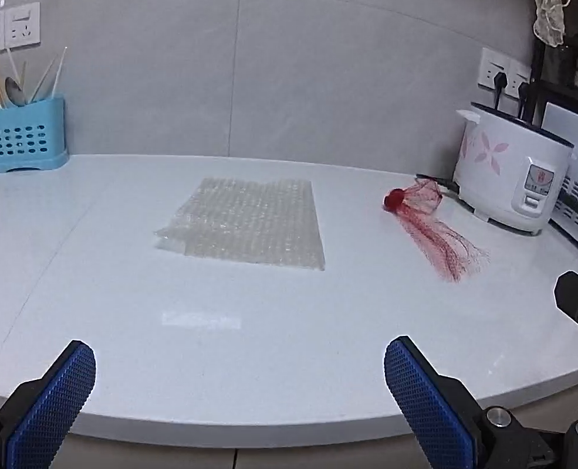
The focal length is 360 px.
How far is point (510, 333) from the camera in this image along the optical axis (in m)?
0.337

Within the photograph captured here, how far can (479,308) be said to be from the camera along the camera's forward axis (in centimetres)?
37.2

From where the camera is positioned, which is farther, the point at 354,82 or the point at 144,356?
the point at 354,82

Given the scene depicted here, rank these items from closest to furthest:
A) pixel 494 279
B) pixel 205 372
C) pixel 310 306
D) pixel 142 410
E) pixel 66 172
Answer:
1. pixel 142 410
2. pixel 205 372
3. pixel 310 306
4. pixel 494 279
5. pixel 66 172

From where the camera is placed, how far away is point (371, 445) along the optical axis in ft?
0.977

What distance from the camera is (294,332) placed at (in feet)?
0.999

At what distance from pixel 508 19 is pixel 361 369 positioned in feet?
2.662

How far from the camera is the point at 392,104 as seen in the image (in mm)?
673

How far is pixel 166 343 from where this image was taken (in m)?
0.269

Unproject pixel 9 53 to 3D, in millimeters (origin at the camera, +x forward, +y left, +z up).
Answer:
(478, 526, 367)

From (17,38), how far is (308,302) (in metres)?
0.703

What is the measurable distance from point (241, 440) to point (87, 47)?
2.178ft

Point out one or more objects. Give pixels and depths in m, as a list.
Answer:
- blue utensil holder (26, 136): 0.506 m

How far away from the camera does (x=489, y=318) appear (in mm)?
357

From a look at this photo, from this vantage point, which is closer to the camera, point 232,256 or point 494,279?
point 232,256

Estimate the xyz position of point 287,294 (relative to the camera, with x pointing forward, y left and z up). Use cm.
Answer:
(34.9, 0.1, -5.8)

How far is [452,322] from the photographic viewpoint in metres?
0.343

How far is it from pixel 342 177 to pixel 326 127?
0.107 metres
